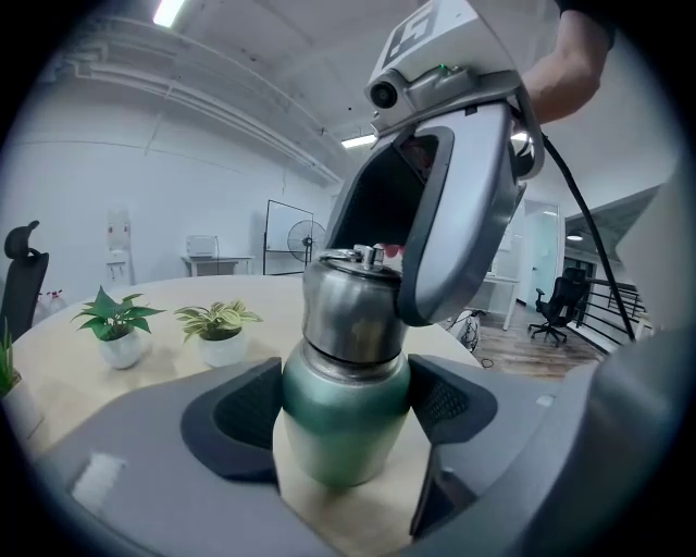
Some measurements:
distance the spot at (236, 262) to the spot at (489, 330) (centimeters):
403
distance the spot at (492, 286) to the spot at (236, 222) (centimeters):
467
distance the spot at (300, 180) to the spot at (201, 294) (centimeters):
372
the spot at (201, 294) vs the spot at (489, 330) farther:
spot at (489, 330)
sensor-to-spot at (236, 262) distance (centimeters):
234
